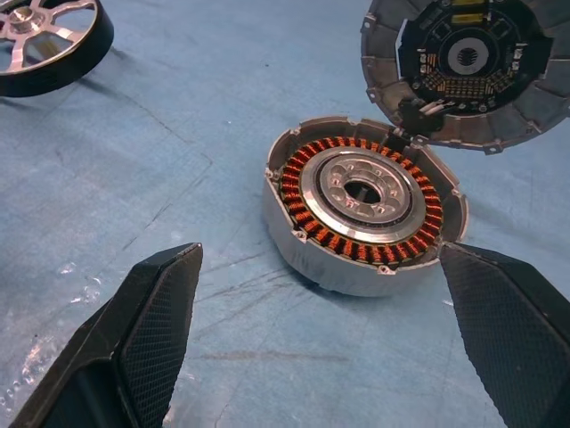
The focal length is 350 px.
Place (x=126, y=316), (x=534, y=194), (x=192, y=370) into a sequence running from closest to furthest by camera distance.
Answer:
(x=126, y=316) → (x=192, y=370) → (x=534, y=194)

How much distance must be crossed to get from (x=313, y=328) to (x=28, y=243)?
134mm

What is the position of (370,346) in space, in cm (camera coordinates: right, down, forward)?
(3.9, 5.7, 15.2)

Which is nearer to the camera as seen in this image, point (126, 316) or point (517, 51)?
point (126, 316)

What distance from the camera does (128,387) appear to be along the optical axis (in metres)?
0.061

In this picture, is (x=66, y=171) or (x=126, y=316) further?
(x=66, y=171)

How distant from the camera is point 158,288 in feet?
0.239

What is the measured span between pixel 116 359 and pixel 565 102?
7.08 inches

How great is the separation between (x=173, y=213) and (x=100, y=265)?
0.041m

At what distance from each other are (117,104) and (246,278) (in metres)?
0.145

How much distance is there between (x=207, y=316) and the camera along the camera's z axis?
149mm

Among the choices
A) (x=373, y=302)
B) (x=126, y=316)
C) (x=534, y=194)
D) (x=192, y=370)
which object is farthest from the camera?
(x=534, y=194)

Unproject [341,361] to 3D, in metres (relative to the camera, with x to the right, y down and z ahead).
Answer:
(0.025, 0.061, 0.147)

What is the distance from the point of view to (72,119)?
206mm

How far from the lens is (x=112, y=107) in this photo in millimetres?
218

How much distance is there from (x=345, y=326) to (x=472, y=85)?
123 millimetres

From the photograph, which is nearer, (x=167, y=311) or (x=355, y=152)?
(x=167, y=311)

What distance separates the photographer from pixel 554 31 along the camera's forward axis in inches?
5.12

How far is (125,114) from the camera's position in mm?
216

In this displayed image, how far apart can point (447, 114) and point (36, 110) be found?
232 mm

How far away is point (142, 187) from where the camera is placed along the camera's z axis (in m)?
0.184

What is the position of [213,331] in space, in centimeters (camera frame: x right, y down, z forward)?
(-2.8, 4.8, 14.6)

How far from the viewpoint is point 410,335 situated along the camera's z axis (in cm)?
15.8
